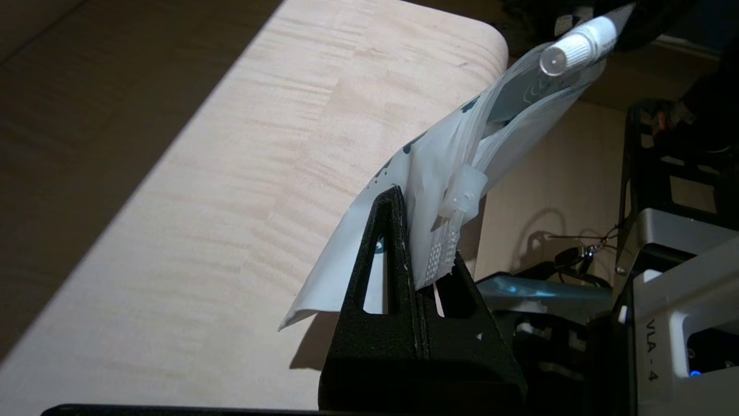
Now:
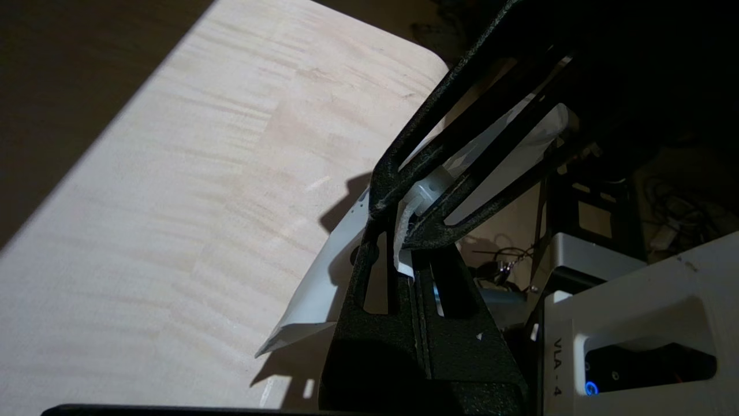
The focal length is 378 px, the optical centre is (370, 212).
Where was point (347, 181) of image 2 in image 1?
[404, 142]
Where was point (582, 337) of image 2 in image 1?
[679, 316]
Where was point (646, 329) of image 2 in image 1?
out of view
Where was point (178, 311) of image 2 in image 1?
[255, 251]
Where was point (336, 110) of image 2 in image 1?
[392, 82]
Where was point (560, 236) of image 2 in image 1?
[648, 211]
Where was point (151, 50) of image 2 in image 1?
[231, 46]
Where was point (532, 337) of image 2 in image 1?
[620, 320]
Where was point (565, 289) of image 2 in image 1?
[655, 268]
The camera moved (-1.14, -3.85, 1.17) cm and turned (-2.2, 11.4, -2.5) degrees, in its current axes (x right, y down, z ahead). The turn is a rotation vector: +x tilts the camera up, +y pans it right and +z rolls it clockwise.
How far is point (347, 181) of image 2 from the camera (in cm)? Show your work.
Same point in image 1: (404, 142)
Lens distortion: small
Corrected for the turn = (404, 142) rotated by (2.2, -11.4, 2.5) degrees = (332, 127)
Disparity in y = 127 - 181 = -54 px
Pixels from centre = 127 - 212 = -85 px
Depth = (focal length × move down - pixels from centre × move ahead) / disparity = (378 × (-3.85) - (-85) × 1.17) / (-54) = (-1455.3 - (-99.45)) / (-54) = -1355.85 / (-54) = 25.1 cm
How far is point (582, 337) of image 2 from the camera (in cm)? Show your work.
Same point in image 1: (679, 316)
Lens distortion: small
Corrected for the turn = (679, 316) rotated by (2.2, -11.4, 2.5) degrees = (564, 299)
Disparity in y = 299 - 337 = -38 px
Pixels from centre = 299 - 212 = 87 px
Depth = (focal length × move down - pixels from centre × move ahead) / disparity = (378 × (-3.85) - 87 × 1.17) / (-38) = (-1455.3 - 101.79) / (-38) = -1557.09 / (-38) = 41.0 cm
